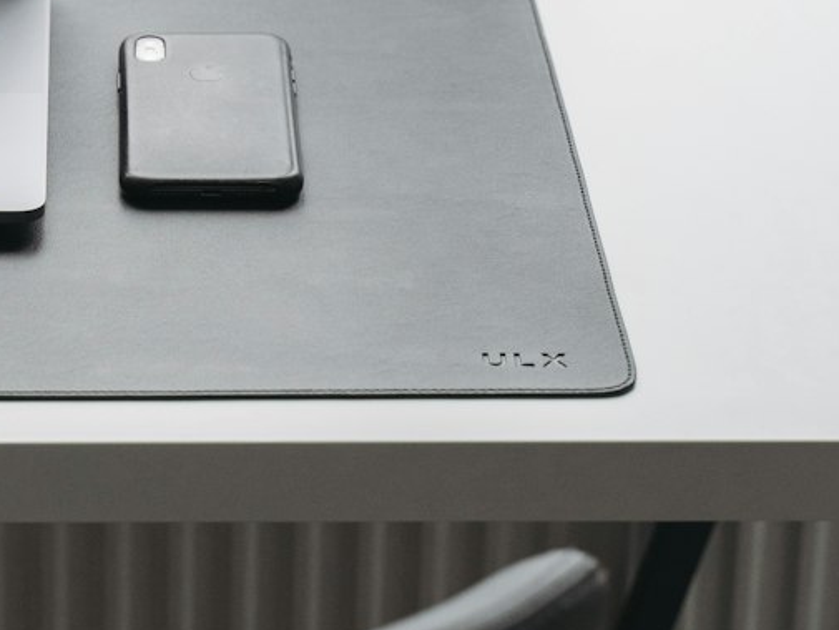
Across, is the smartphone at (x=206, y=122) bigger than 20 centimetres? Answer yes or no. no
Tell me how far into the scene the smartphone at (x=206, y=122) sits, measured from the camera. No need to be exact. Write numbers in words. one hundred twenty-seven centimetres
